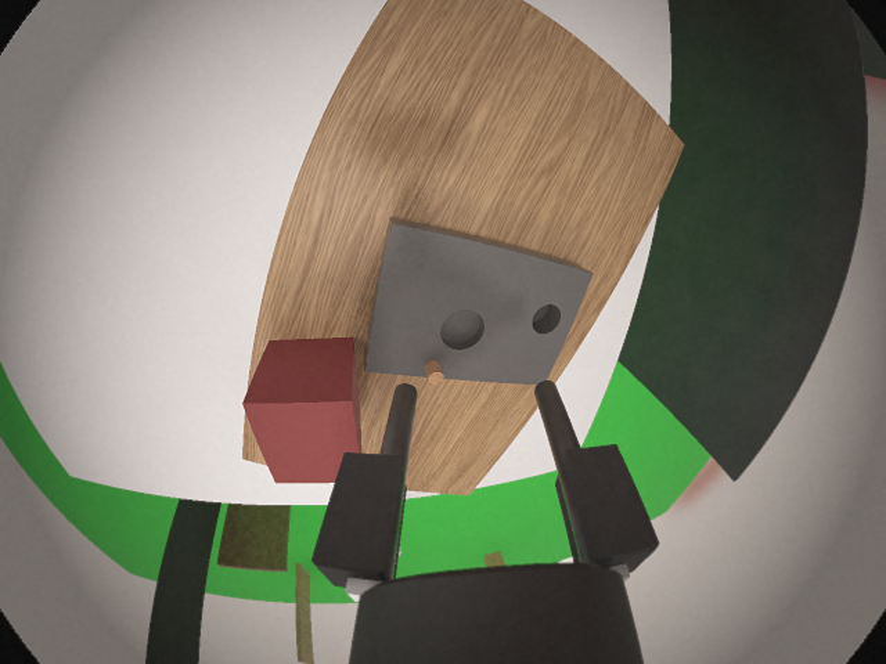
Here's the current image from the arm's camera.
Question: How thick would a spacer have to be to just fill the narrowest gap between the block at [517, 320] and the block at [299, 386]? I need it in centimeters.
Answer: 0.8 centimeters

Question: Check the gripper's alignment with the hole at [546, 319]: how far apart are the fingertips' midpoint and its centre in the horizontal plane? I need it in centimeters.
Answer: 9.4 centimeters

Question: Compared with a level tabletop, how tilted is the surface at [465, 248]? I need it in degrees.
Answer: 1 deg

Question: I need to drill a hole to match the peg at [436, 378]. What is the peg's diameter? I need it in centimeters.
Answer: 1.2 centimeters

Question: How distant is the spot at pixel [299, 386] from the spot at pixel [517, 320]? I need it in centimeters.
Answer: 17.3 centimeters

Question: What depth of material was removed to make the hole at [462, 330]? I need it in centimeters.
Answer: 1.0 centimeters

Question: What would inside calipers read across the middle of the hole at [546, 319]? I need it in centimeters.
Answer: 2.8 centimeters

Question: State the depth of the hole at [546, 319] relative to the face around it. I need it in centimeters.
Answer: 2.3 centimeters

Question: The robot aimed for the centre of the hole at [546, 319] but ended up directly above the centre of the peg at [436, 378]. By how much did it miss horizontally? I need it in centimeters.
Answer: 10.4 centimeters

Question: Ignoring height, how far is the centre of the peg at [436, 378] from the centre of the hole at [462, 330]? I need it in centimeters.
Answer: 3.9 centimeters

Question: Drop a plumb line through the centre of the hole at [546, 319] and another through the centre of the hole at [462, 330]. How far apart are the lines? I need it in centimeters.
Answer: 7.4 centimeters

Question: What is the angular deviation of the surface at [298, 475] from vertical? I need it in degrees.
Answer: 90 deg

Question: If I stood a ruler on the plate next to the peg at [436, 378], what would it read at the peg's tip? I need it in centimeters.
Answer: 1.6 centimeters

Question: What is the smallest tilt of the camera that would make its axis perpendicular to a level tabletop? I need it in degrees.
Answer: 32 deg

